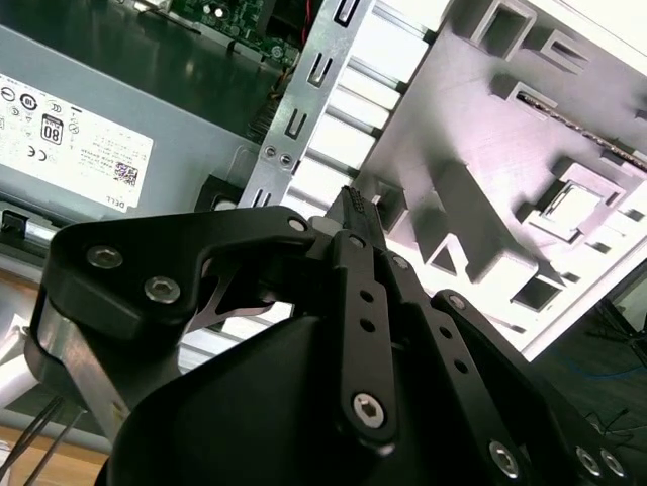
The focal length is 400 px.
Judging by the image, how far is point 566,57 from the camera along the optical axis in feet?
0.89

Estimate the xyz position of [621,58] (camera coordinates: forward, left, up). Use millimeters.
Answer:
(287, -217, 131)

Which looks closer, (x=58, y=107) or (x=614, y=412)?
(x=58, y=107)

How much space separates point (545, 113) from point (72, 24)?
1.105 ft

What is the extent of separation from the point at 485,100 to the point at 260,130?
20.4 centimetres

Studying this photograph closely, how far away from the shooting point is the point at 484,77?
0.30m

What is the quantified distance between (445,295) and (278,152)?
0.09 meters

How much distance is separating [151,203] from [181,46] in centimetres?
14.7

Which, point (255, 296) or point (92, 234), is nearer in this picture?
point (92, 234)

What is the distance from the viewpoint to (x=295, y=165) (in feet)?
0.54

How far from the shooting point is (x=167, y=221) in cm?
9.7

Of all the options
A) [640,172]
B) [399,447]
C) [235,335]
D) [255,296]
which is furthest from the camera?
[235,335]

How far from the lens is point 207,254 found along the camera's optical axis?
0.309 feet

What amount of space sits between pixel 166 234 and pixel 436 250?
0.28m

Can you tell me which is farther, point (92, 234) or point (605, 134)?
point (605, 134)

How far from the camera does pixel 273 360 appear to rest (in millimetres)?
76

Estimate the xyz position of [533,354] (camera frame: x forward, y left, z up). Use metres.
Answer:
(0.460, -0.244, -0.133)

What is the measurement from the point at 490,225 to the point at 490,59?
5.28 inches

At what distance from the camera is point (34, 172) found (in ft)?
0.61

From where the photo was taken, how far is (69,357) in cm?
7.9

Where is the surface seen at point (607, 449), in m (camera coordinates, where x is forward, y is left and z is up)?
(0.084, -0.060, -0.044)

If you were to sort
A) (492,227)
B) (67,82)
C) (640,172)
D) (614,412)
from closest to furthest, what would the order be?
(67,82), (492,227), (640,172), (614,412)

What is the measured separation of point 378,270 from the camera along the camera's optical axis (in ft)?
0.42
